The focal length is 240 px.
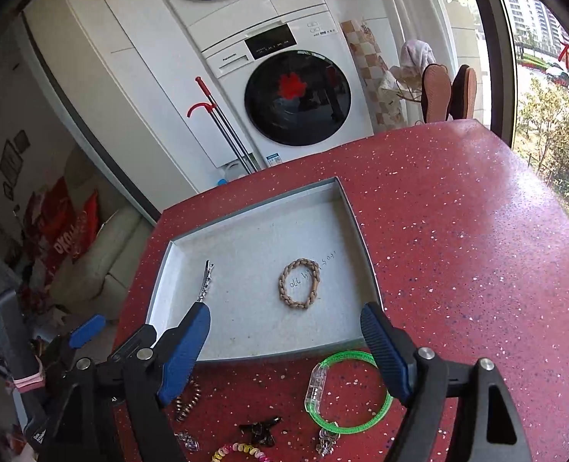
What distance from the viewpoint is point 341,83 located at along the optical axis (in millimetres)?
903

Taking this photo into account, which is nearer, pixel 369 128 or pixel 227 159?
pixel 369 128

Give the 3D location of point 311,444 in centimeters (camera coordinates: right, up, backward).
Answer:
(2.3, -18.0, -13.8)

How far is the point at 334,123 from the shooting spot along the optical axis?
1051 millimetres

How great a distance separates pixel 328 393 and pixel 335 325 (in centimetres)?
6.6

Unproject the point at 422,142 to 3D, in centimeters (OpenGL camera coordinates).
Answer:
(23.4, 15.5, -33.3)

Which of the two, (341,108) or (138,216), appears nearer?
(341,108)

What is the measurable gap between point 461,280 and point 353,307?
0.115m

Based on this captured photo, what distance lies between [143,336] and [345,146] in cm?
41.9

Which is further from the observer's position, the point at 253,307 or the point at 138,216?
the point at 138,216

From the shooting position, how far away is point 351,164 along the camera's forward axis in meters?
0.364

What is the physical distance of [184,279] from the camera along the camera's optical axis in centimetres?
34.0

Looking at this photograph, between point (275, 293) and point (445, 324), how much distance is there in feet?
0.594

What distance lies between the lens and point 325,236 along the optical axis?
28.2 cm

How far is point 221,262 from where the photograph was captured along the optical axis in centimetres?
32.7

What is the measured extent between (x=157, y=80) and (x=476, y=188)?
1264mm

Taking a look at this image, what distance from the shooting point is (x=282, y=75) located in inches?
34.56

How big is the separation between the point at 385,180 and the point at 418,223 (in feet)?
0.307

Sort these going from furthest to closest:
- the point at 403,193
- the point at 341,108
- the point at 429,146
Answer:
the point at 341,108 → the point at 429,146 → the point at 403,193

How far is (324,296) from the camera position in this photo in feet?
0.754

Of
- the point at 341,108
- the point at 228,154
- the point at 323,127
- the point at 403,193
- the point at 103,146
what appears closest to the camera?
the point at 403,193

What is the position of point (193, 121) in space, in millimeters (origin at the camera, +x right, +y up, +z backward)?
(-459, 562, -1042)

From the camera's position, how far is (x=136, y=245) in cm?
102.3
